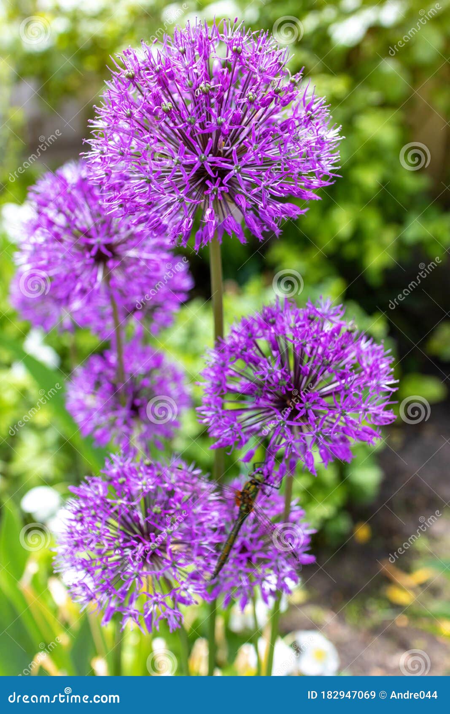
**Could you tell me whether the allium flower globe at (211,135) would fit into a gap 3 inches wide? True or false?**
False

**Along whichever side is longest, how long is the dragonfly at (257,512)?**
2.2 inches

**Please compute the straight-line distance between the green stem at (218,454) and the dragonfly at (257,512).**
1.4 inches

